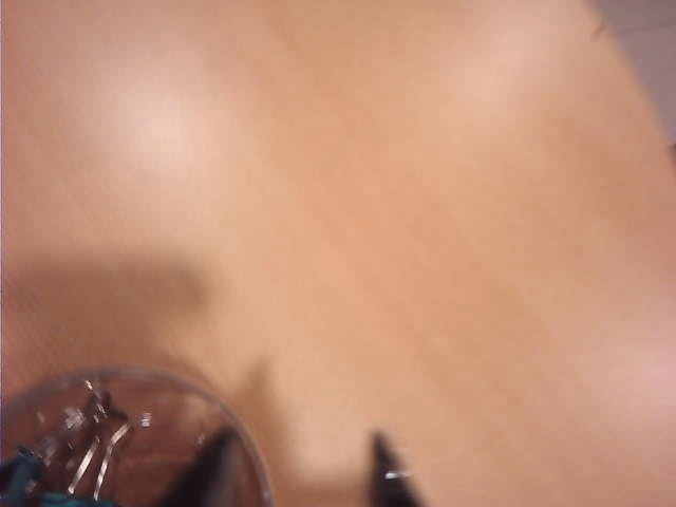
Measure how far the spot at column 40, row 193 and the spot at column 21, row 462 are from each other. (Unit: centimetres)
Answer:
11.1
Tell me the distance from the camera to the spot at column 304, row 267. (Unit: centimetres)
Answer:
22.7
Estimate the distance from the camera to the spot at column 40, row 193. (Unit: centimetres)
Answer:
21.3
Need the closer of the spot at column 351, row 218 and the spot at column 21, row 462 to the camera.
Answer:
spot at column 21, row 462
How far is the spot at column 320, row 240 to the spot at column 351, row 218, in centimetres?
Answer:
2.0
